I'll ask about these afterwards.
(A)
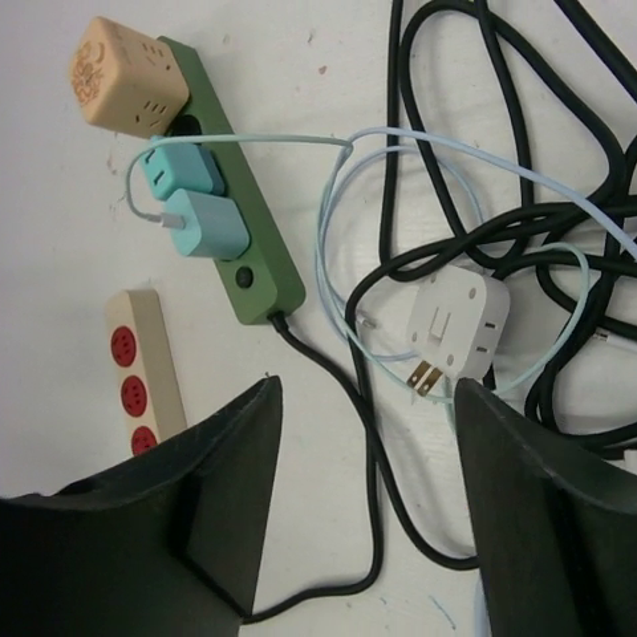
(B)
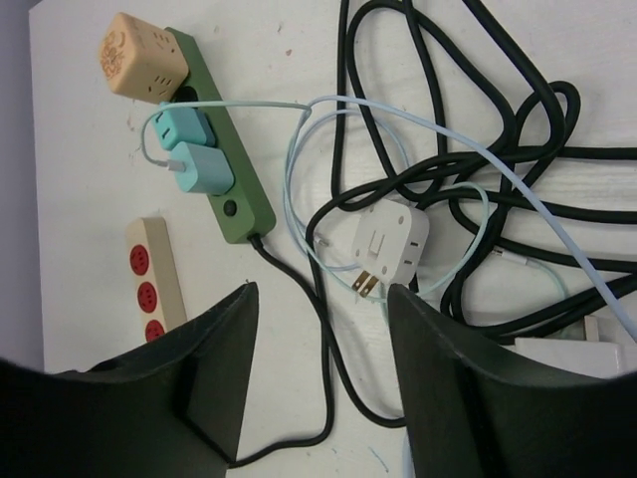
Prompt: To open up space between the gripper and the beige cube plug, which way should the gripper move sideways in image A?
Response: right

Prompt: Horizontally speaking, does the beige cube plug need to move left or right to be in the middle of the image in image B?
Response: right

